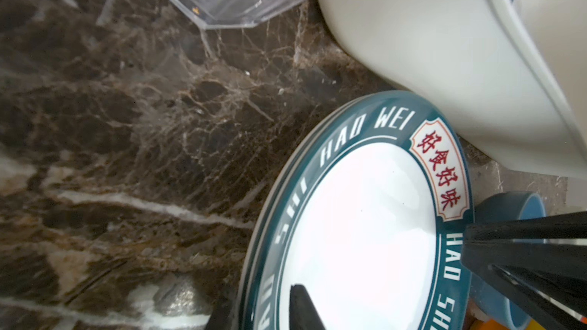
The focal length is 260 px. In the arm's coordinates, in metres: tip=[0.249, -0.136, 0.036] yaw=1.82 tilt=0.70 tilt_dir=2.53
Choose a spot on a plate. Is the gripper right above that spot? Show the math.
Plate: at (366, 217)
Spot straight below the gripper: (260, 304)
Offset right in the image ≈ 0.084 m
Offset up in the image ≈ 0.015 m
Image right, in the arm's axes = (cos(yaw), sin(yaw)) = (cos(1.82), sin(1.82)) = (-0.247, 0.969)
Image up, in the arm's axes = (-sin(yaw), cos(yaw)) = (-0.969, -0.247)
Move = offset right × image right + offset up × image up = 0.084 × (-0.247, 0.969) + 0.015 × (-0.969, -0.247) = (-0.035, 0.078) m
Goal = tip + move = (0.249, -0.136) + (-0.035, 0.078) = (0.214, -0.058) m
Distance to move = √((-0.035)² + 0.078²) = 0.085 m
Lined up (within 0.02 m)? 0.085 ≥ 0.02, so no
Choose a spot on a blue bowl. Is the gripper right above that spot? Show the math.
Blue bowl: at (510, 206)
Spot straight below the gripper: (260, 304)
Offset right in the image ≈ 0.247 m
Offset up in the image ≈ 0.005 m
Image right, in the arm's axes = (cos(yaw), sin(yaw)) = (cos(1.82), sin(1.82)) = (-0.247, 0.969)
Image up, in the arm's axes = (-sin(yaw), cos(yaw)) = (-0.969, -0.247)
Move = offset right × image right + offset up × image up = 0.247 × (-0.247, 0.969) + 0.005 × (-0.969, -0.247) = (-0.066, 0.238) m
Goal = tip + move = (0.249, -0.136) + (-0.066, 0.238) = (0.183, 0.102) m
Distance to move = √((-0.066)² + 0.238²) = 0.247 m
Lined up (within 0.02 m)? 0.247 ≥ 0.02, so no
